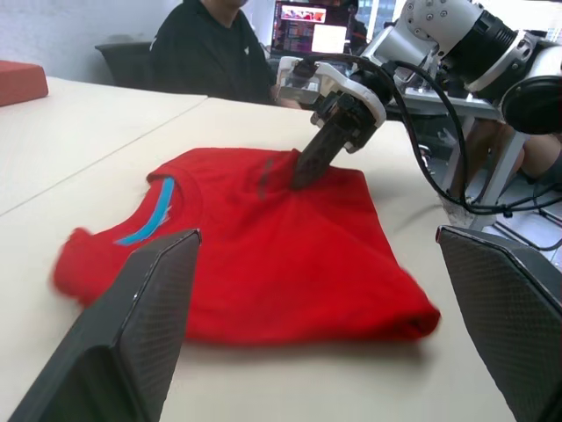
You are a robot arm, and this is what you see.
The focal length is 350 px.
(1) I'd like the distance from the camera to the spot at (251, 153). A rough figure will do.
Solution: About 39 centimeters.
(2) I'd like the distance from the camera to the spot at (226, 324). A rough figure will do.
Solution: About 18 centimeters.
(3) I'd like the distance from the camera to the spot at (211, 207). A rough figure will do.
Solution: About 29 centimeters.
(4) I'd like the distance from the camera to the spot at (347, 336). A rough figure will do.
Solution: About 18 centimeters.
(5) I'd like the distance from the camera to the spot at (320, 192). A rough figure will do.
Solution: About 32 centimeters.
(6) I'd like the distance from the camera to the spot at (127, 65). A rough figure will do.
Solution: About 89 centimeters.
